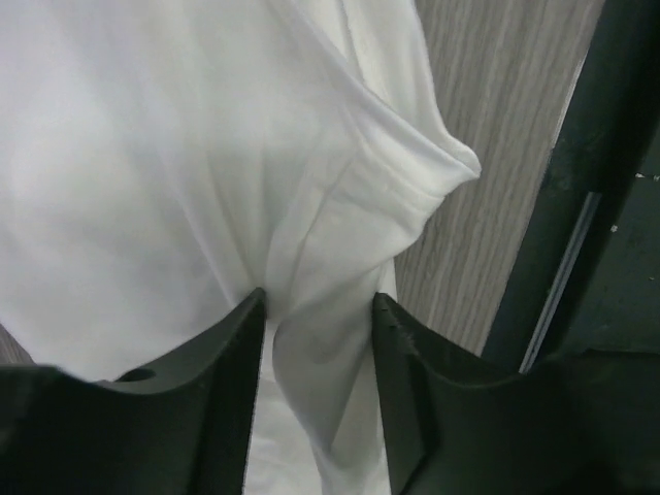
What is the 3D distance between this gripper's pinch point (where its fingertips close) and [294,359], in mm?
25

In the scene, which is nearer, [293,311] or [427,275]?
[293,311]

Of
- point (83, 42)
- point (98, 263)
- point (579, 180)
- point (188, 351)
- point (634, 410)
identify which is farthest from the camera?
point (579, 180)

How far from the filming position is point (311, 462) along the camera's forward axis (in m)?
0.180

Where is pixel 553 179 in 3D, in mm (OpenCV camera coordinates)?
(93, -29, 168)

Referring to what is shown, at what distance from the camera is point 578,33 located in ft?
0.429

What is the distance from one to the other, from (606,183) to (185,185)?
165mm

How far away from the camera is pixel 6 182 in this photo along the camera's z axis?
0.137 meters

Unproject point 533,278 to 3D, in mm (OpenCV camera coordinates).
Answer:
(95, 14, 188)

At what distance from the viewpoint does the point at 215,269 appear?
0.146 m

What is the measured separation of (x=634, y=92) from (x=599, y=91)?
0.041 ft

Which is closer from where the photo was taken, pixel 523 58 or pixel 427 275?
pixel 523 58

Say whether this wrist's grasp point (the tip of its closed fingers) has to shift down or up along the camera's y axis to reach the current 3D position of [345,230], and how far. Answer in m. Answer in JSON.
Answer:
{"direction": "up", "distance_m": 0.025}

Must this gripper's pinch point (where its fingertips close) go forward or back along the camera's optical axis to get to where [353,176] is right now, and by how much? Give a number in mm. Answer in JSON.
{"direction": "back", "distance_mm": 19}

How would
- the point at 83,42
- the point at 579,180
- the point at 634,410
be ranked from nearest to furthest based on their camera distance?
the point at 634,410
the point at 83,42
the point at 579,180

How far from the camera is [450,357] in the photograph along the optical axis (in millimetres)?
86

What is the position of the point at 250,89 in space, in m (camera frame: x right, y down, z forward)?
(-0.026, -0.051, 0.128)

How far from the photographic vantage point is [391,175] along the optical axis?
12.8 centimetres

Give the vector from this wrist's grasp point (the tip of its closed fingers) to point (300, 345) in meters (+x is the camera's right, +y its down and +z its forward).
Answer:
(-0.008, 0.017, 0.001)

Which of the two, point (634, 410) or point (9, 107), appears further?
point (9, 107)

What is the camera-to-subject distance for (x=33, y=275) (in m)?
0.147

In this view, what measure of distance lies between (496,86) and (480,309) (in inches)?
3.72

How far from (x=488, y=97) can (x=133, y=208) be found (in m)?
0.130

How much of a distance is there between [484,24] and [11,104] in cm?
15.5

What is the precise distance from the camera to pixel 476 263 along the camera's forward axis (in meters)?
0.170

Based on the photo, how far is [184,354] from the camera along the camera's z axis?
8.9 centimetres

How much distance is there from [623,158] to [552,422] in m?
0.157
